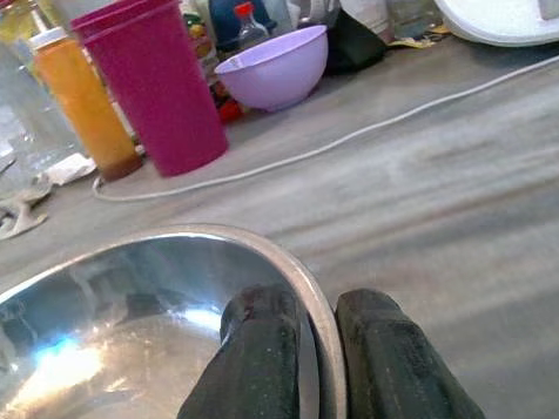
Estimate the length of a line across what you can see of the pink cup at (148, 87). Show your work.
Actual span ≈ 7.6 cm
Opposite edges: (118, 100), (199, 68)
Span in the image = √((199 − 118)² + (100 − 68)²) = 87 px
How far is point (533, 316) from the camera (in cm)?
15.9
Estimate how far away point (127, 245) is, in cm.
16.8
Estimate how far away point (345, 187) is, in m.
0.293
